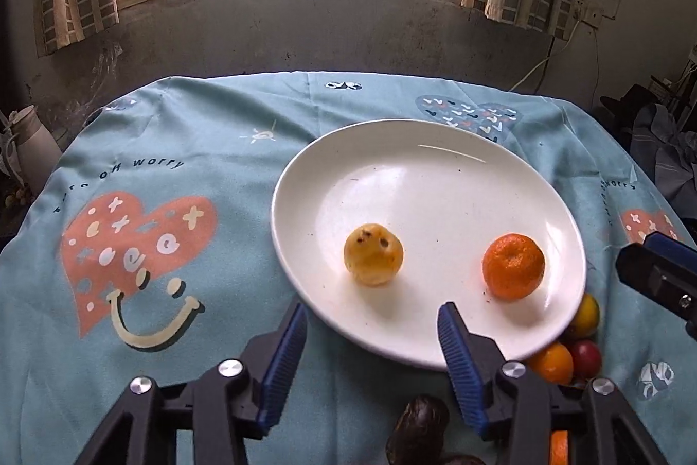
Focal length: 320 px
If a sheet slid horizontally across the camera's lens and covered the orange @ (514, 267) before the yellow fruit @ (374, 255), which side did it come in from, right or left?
right
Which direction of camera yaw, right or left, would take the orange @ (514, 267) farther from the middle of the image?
left
